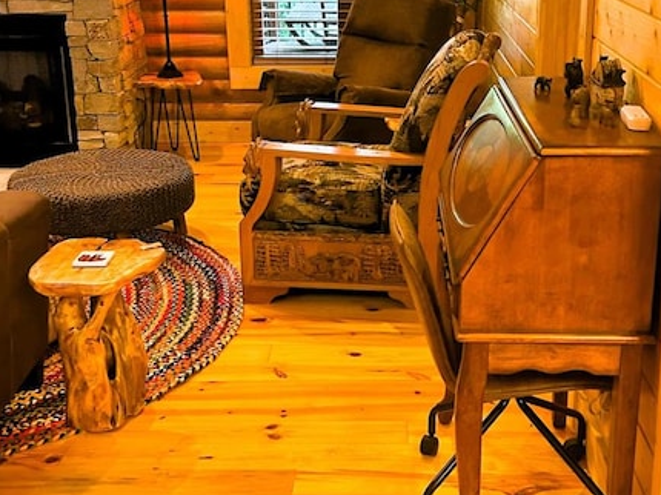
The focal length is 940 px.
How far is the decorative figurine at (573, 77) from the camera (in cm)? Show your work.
Edges: (569, 60), (571, 96)
Physical span ≈ 8.8 cm
Span in the image = sqrt((571 - 569)^2 + (96 - 60)^2) = 36 px
Distance from the camera = focal length * physical span / span in the image = 940 * 8.8 / 36 = 229.8 cm
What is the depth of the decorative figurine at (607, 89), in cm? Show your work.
Edges: (607, 55), (606, 122)
Physical span ≈ 14.9 cm
Span in the image = sqrt((607 - 606)^2 + (122 - 55)^2) = 67 px
Distance from the camera = focal length * physical span / span in the image = 940 * 14.9 / 67 = 209.0 cm
